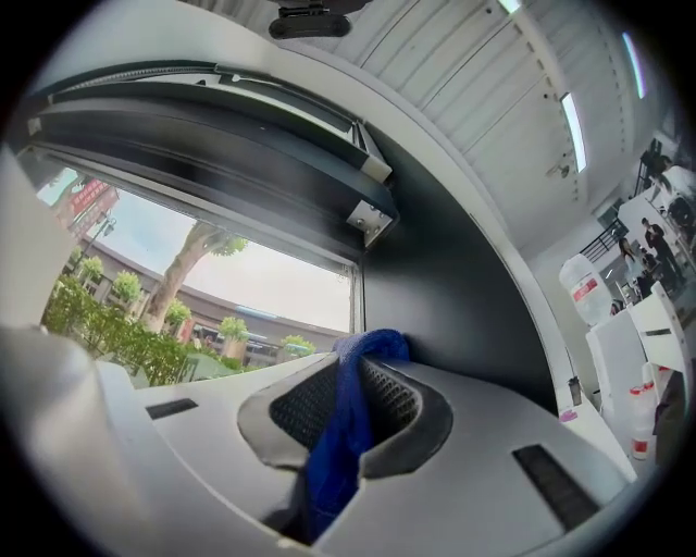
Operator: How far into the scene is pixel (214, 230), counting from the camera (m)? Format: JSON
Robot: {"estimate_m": 0.148}
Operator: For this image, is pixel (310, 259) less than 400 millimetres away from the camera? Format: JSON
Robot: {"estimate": true}
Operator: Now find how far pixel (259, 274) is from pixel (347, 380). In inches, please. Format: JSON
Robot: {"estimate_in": 5.2}
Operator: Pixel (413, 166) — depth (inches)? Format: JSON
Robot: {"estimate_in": 6.0}
